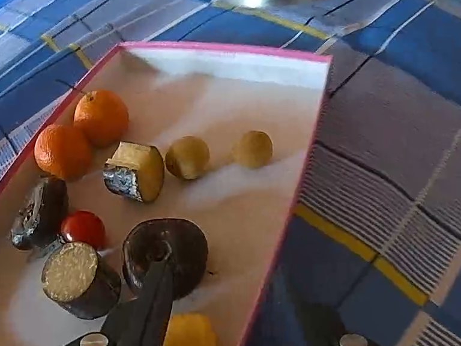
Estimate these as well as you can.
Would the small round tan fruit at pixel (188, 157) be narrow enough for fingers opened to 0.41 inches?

No.

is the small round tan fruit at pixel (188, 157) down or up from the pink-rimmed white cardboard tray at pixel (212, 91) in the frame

Down.

